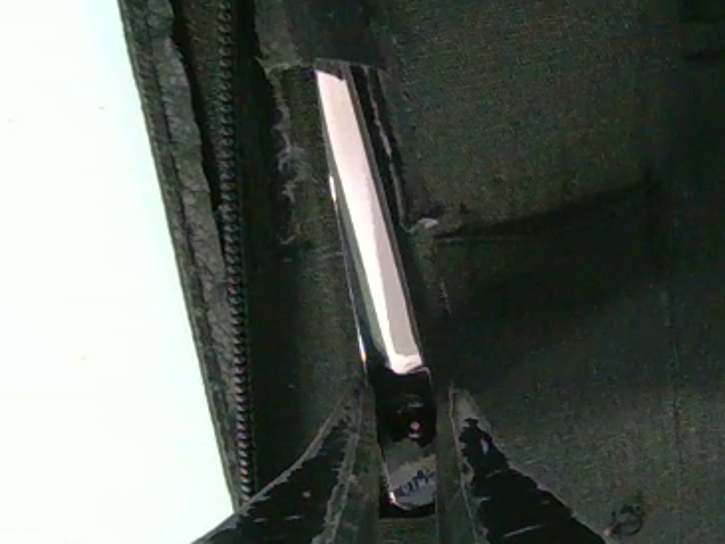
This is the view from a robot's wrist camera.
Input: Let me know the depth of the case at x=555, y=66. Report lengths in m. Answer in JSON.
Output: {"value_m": 0.141}
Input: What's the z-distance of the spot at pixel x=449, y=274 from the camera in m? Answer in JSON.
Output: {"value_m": 0.146}
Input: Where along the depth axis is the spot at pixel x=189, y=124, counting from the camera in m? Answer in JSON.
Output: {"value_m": 0.134}
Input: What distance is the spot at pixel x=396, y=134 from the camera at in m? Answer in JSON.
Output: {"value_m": 0.141}
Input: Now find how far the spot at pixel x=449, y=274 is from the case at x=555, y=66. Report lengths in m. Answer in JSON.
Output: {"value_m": 0.039}
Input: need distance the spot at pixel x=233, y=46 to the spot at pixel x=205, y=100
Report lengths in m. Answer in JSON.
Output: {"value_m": 0.009}
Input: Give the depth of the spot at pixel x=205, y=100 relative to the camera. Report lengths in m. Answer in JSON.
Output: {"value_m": 0.134}
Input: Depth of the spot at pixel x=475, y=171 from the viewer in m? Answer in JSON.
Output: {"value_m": 0.143}
